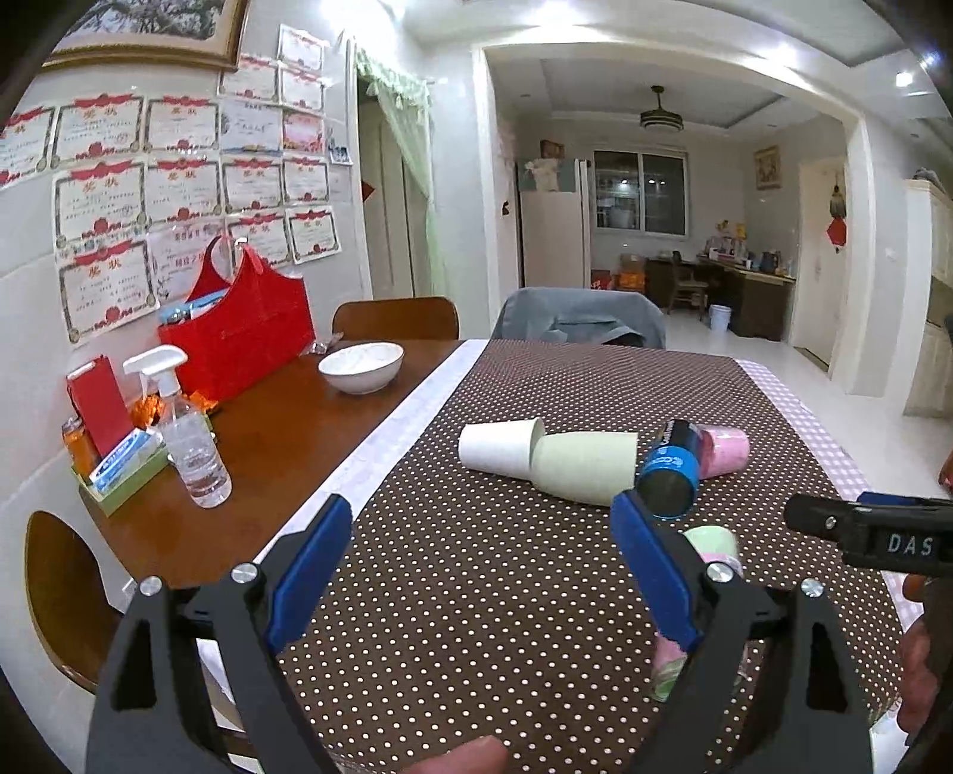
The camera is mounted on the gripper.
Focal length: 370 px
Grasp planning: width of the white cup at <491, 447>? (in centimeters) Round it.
Around 6cm across.
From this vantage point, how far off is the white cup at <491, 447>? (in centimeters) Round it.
Roughly 39cm.
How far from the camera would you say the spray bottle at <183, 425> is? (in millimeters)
Estimated at 341mm.
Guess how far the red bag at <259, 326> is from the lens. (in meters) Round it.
Roughly 0.75m.
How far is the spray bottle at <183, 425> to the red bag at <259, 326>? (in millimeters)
That's roughly 480mm.
